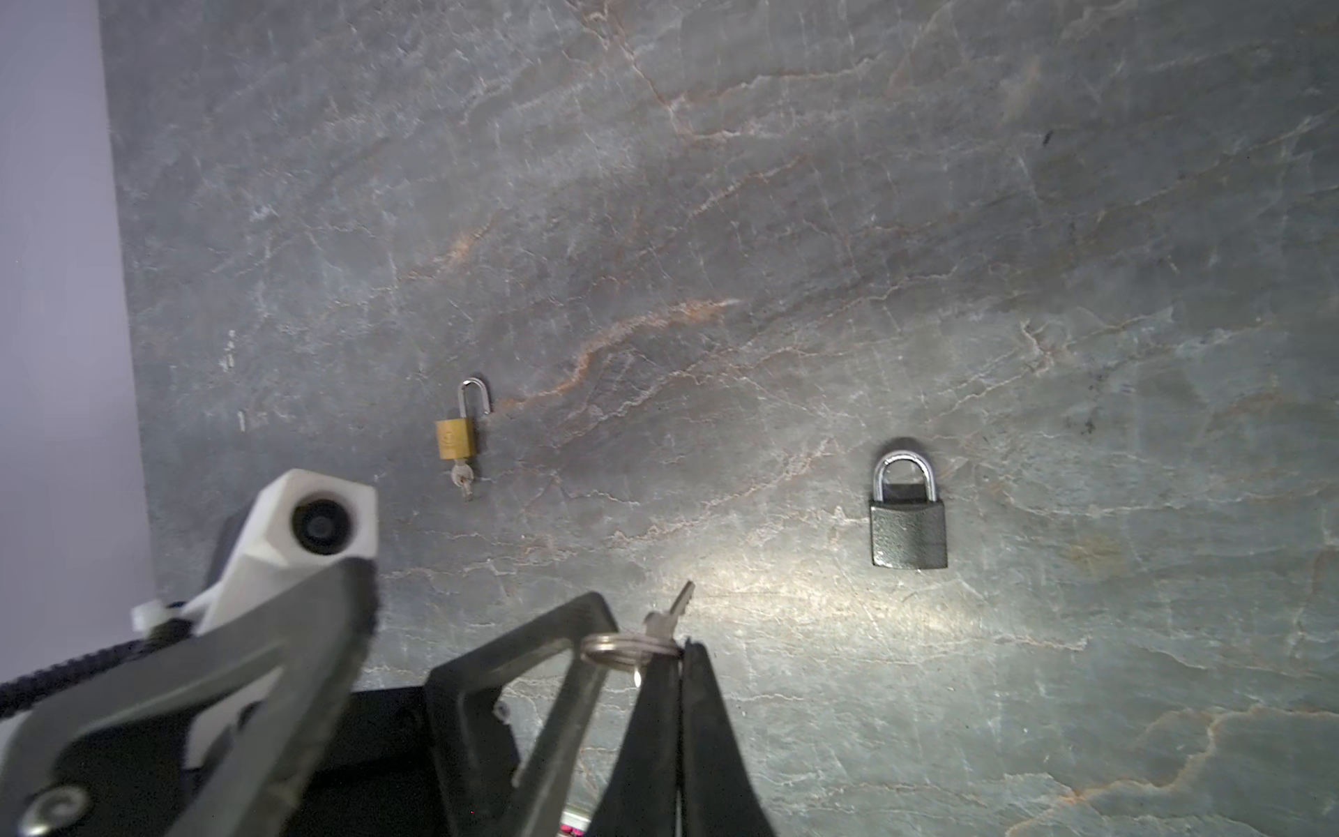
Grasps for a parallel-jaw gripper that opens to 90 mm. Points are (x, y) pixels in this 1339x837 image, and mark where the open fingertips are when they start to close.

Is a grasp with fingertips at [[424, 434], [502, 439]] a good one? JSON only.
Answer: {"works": true}

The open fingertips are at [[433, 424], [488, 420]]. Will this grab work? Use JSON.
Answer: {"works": true}

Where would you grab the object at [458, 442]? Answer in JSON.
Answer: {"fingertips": [[431, 429], [493, 430]]}

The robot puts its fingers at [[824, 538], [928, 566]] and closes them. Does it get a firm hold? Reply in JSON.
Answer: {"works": false, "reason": "finger_hits_object"}

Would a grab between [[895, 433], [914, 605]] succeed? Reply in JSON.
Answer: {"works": true}

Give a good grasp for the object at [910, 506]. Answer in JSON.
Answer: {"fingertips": [[845, 518], [971, 525]]}

